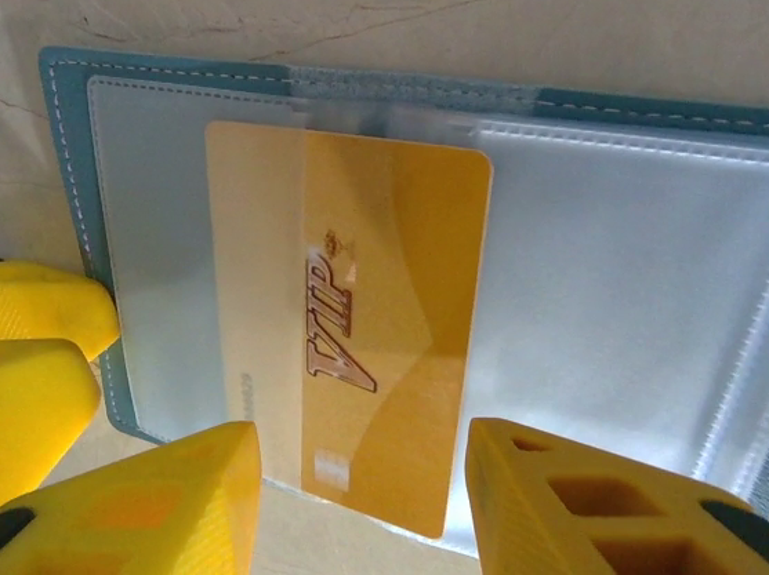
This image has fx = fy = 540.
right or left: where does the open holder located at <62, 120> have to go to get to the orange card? right
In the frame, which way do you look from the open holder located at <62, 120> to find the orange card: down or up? down
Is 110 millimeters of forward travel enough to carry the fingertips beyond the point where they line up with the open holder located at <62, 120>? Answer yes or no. yes
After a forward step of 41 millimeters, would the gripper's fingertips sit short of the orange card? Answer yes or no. no
